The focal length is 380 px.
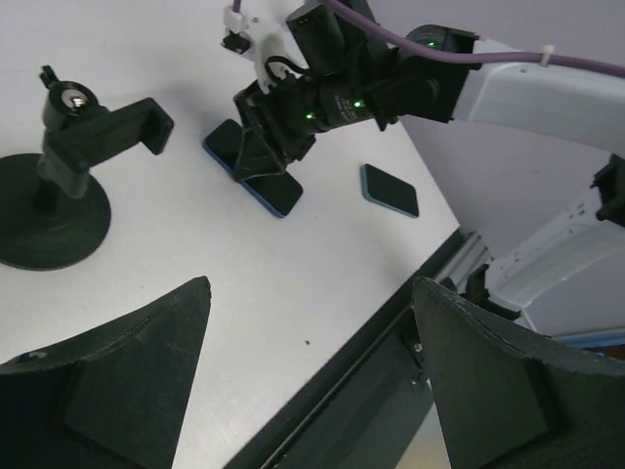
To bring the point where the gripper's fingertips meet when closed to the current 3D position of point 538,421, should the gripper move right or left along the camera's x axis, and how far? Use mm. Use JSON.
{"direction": "right", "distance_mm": 40}

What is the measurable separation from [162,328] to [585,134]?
365 mm

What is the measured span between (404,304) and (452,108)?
0.37m

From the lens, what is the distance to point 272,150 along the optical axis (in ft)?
1.44

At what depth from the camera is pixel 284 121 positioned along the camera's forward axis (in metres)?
0.41

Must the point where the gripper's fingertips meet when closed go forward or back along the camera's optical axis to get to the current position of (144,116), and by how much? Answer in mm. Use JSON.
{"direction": "forward", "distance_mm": 90}

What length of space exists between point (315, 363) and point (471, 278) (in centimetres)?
27.1

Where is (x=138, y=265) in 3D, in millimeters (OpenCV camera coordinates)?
(-179, 25, 387)

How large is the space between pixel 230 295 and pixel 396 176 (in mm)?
435

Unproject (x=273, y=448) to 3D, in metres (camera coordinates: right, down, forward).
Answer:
(-0.044, 0.225, 0.412)

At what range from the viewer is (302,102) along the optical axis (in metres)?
0.39

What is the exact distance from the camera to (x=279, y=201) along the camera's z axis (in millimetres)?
524

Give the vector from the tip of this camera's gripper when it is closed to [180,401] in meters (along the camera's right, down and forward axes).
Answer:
(-0.040, 0.032, -0.033)

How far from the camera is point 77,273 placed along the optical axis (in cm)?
35.1

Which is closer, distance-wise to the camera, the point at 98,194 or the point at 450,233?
the point at 98,194

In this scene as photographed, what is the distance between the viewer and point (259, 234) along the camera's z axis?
0.49 meters

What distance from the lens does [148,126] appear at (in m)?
0.25

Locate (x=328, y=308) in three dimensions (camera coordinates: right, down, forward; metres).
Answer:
(0.019, 0.092, 0.524)

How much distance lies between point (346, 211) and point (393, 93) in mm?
294

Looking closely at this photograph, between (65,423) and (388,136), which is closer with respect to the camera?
(65,423)

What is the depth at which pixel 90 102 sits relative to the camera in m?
0.23

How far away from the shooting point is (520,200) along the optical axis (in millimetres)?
782

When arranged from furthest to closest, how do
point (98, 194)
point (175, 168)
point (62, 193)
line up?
point (175, 168), point (98, 194), point (62, 193)

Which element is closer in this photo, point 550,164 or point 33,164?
point 33,164

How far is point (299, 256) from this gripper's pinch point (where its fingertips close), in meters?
0.37

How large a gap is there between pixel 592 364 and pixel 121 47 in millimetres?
548

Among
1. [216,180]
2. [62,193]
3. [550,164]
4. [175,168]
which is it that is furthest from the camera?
[550,164]
